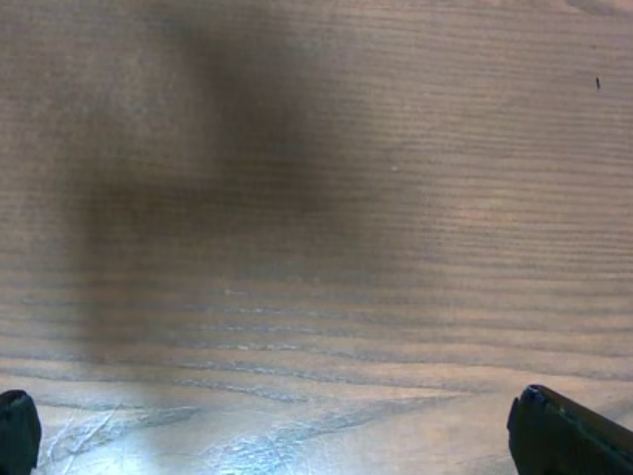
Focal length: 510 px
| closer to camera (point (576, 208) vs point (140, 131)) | point (140, 131) |
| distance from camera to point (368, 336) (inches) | 8.5 |
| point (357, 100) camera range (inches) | 9.0 |
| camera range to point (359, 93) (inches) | 9.1 |
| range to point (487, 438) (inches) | 8.7 |
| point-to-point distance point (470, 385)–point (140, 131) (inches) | 7.0 |
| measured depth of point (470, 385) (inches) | 8.8 |
